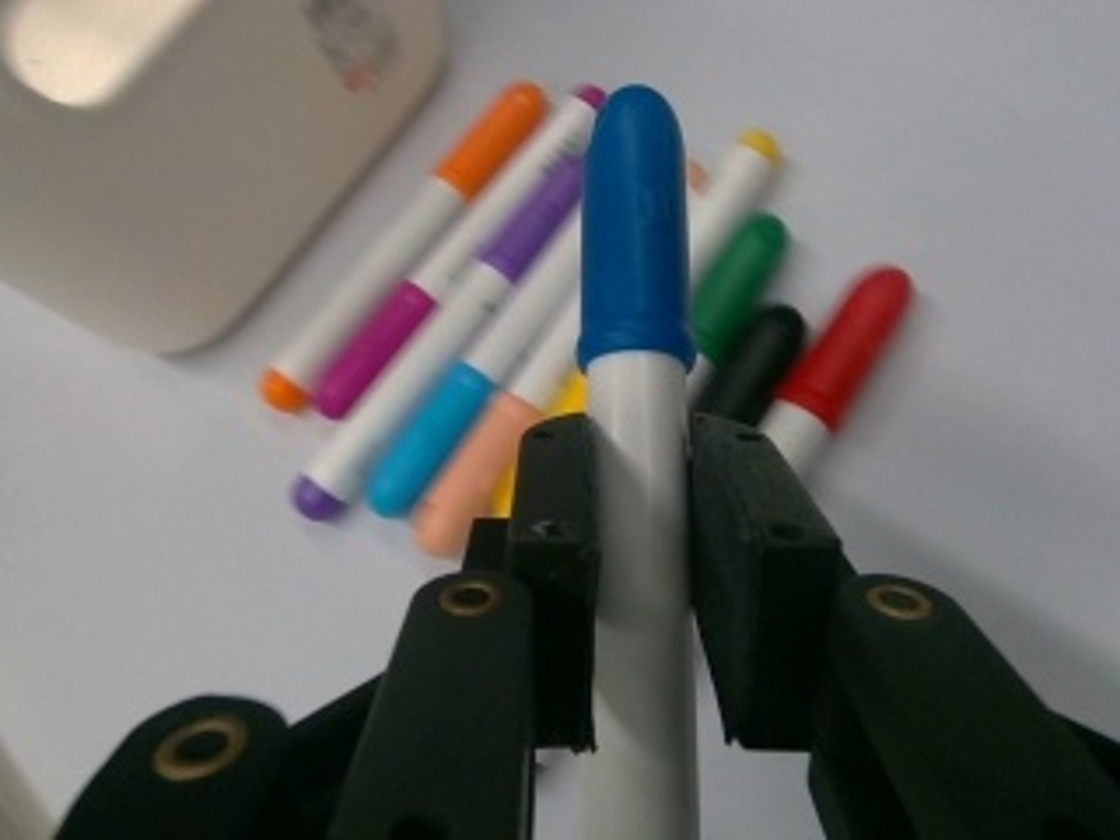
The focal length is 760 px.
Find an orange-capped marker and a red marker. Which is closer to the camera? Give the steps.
Orange-capped marker: pixel (509, 120), depth ≈ 25.1 cm
Red marker: pixel (817, 390), depth ≈ 18.8 cm
Compare the depths: 18.8 < 25.1
Closer: red marker
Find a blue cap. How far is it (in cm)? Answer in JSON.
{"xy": [621, 278], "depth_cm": 10.6}
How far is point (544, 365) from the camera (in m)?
0.212
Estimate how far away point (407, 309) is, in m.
0.232
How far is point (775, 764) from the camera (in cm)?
17.3
